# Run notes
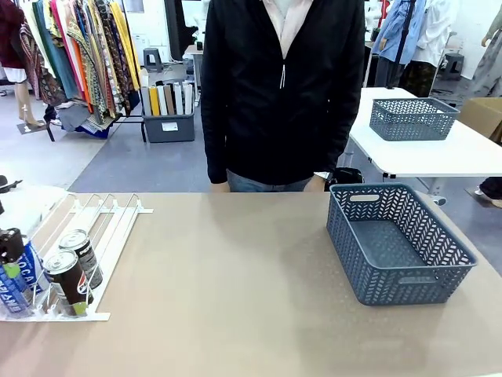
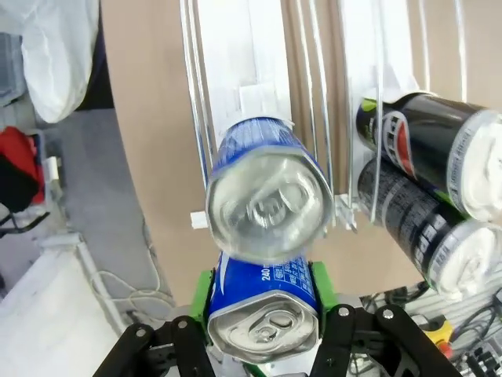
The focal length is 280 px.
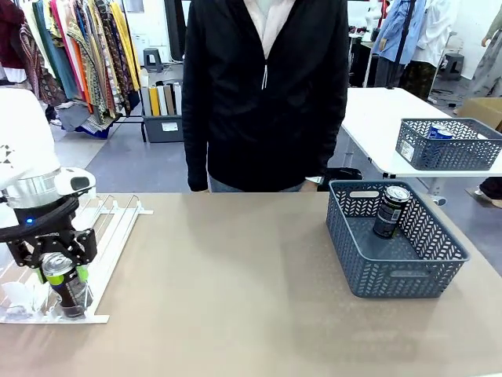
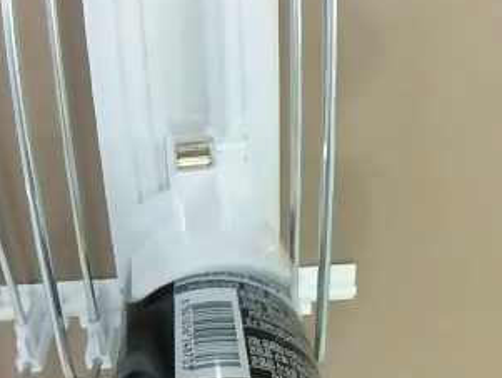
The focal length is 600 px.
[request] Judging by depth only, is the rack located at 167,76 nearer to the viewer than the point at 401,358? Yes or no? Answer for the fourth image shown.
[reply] Yes
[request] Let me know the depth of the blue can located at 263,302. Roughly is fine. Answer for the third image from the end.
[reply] Roughly 109 millimeters.
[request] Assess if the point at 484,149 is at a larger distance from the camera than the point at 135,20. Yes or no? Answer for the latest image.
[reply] Yes
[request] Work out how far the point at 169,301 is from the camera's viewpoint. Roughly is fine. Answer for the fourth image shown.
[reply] 152 millimeters.
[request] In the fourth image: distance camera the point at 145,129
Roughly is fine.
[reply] About 211 millimeters from the camera.
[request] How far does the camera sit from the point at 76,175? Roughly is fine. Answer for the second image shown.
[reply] 1157 millimeters from the camera.
